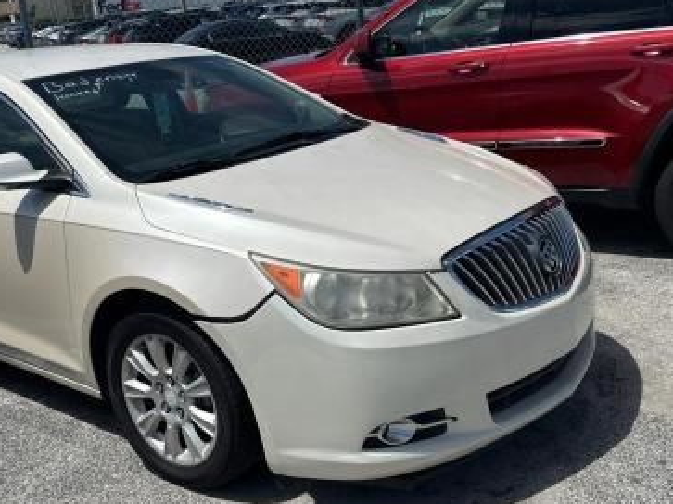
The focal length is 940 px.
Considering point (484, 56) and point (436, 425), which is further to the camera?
point (484, 56)

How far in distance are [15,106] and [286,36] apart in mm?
14930

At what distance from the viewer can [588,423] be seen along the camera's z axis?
12.3ft

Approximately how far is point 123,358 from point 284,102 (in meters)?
1.63

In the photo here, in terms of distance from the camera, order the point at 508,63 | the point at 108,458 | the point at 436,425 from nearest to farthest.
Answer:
the point at 436,425, the point at 108,458, the point at 508,63

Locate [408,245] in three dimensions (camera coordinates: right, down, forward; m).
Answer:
(0.23, -0.02, 3.06)

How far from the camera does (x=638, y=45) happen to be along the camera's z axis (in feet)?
17.3

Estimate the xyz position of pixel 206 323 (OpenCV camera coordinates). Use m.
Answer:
(-0.43, 0.23, 3.06)

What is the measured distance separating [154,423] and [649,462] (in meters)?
1.77

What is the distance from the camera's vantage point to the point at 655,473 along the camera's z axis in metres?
3.38

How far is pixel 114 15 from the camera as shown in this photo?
15422 millimetres

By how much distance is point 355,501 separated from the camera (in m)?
3.31

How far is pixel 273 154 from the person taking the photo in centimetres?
386

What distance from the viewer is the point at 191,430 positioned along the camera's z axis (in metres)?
3.31

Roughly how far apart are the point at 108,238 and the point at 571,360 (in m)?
1.75

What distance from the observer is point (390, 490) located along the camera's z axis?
11.1ft

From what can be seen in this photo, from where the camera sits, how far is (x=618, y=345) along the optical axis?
14.6ft

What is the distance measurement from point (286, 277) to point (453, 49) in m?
3.35

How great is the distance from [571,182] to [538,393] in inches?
100

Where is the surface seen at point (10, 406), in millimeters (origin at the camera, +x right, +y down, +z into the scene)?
(-1501, 714, 4235)

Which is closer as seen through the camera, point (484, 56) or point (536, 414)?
point (536, 414)

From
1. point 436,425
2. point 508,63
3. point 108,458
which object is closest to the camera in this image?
point 436,425
